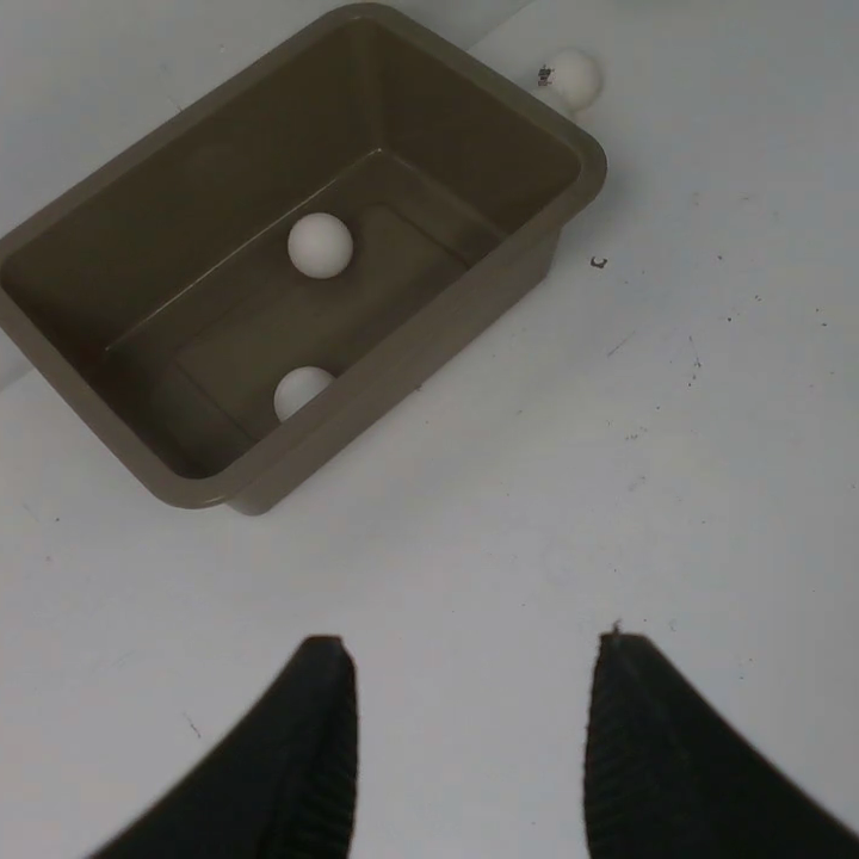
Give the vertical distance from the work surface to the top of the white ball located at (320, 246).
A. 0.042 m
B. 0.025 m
A
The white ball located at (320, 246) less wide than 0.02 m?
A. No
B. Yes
A
